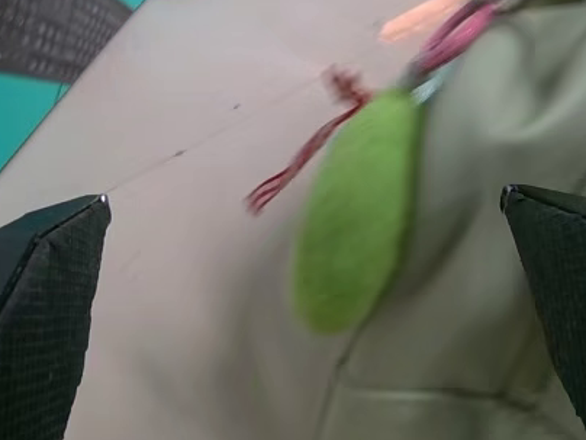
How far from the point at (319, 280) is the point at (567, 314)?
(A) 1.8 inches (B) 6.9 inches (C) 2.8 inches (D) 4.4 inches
A
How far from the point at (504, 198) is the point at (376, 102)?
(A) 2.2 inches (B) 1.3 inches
B
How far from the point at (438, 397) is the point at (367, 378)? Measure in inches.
0.6 inches.
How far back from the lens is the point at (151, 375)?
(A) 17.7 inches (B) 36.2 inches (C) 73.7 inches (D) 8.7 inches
D
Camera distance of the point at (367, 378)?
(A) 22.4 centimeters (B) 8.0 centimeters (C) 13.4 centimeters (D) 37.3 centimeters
C
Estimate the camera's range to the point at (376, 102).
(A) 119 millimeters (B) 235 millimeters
A
